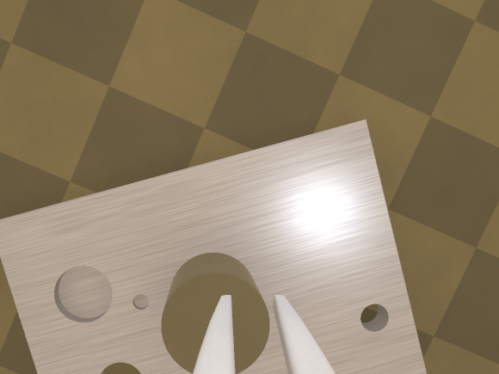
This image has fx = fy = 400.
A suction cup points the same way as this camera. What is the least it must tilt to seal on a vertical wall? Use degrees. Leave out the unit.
83
